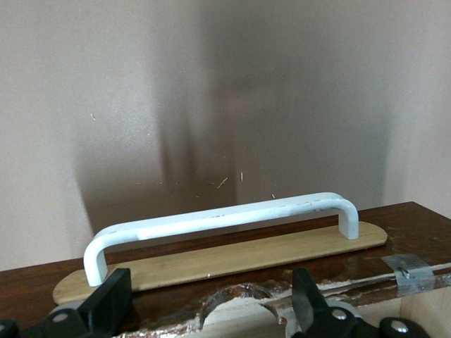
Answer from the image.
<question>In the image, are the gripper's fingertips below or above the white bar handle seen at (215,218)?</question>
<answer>The gripper's fingertips appear below the white bar handle seen at (215,218) in the image.</answer>
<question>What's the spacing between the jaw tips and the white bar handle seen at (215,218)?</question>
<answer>Estimated at 0.037 m.</answer>
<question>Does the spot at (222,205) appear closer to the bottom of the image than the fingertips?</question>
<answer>No.</answer>
